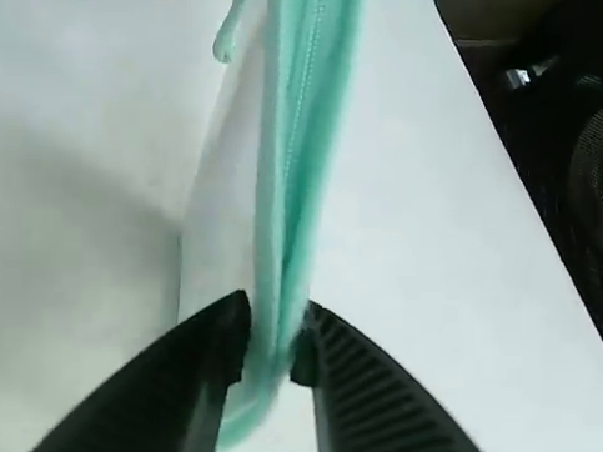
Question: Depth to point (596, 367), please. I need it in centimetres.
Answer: 45.6

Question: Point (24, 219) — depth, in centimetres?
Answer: 26.5

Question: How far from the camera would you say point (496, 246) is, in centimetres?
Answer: 43.8

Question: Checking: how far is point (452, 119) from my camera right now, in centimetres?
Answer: 45.9

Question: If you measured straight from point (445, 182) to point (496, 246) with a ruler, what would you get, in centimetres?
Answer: 6.5

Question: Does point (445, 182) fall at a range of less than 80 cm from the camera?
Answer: yes

